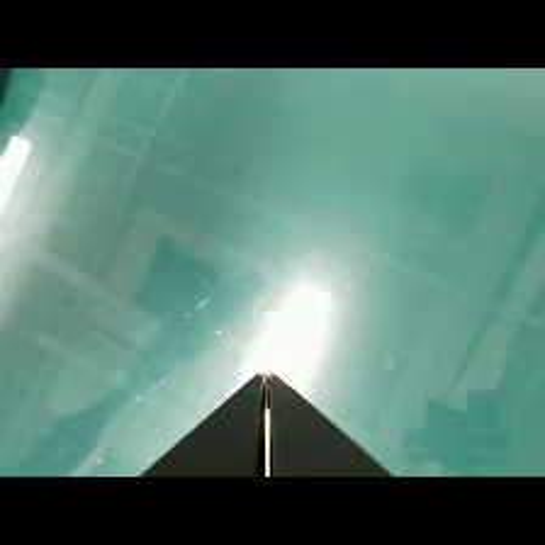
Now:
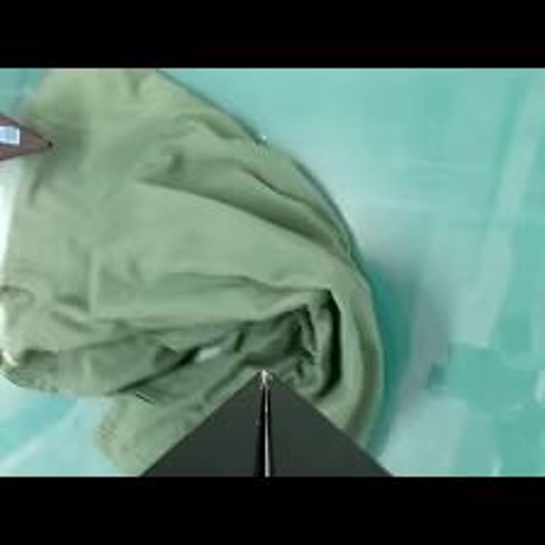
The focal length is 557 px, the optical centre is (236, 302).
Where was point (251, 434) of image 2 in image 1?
on the gripper
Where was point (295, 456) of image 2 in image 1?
on the gripper
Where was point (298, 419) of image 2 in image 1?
on the gripper
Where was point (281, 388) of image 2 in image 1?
on the gripper
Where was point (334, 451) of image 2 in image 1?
on the gripper
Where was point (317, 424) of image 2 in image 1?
on the gripper
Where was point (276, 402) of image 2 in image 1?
on the gripper
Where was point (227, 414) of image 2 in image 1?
on the gripper
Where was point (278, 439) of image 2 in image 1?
on the gripper
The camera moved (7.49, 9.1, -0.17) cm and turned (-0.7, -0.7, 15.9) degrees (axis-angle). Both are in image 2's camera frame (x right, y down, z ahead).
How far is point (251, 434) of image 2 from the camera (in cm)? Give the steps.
In image 1: it moves with the camera, so can't triangulate
Depth ≈ 12.6 cm
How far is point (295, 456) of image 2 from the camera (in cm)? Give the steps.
In image 1: it moves with the camera, so can't triangulate
Depth ≈ 11.3 cm
